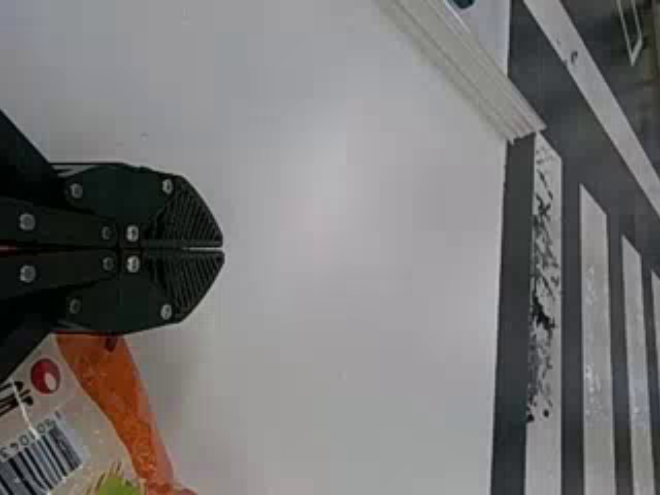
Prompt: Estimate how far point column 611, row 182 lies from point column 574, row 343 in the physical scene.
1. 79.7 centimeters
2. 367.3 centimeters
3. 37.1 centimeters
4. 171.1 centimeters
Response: 4.

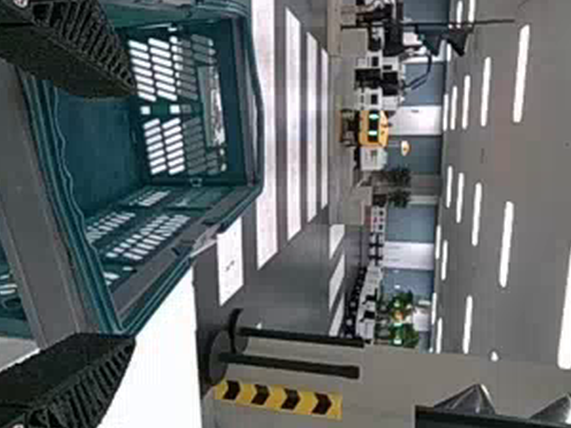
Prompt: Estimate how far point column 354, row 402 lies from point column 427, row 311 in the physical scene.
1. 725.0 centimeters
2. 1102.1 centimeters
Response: 2.

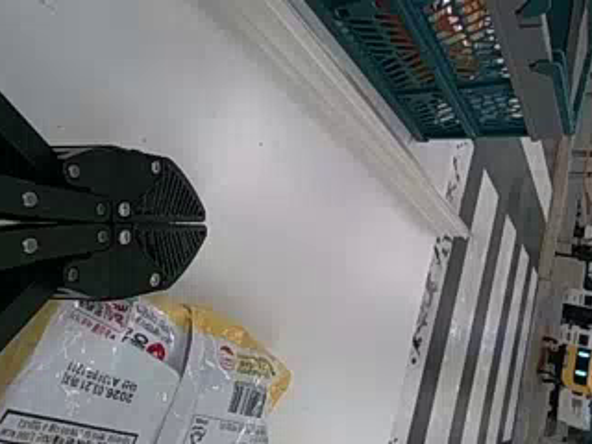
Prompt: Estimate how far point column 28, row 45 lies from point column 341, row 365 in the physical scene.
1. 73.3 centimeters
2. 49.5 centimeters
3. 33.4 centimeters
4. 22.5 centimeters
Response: 3.

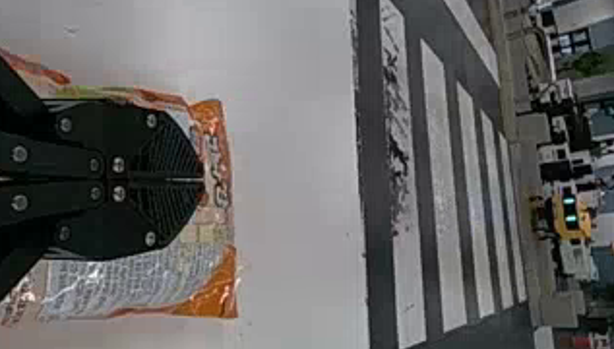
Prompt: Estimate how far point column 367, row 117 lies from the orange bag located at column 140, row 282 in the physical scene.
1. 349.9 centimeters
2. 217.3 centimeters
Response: 2.

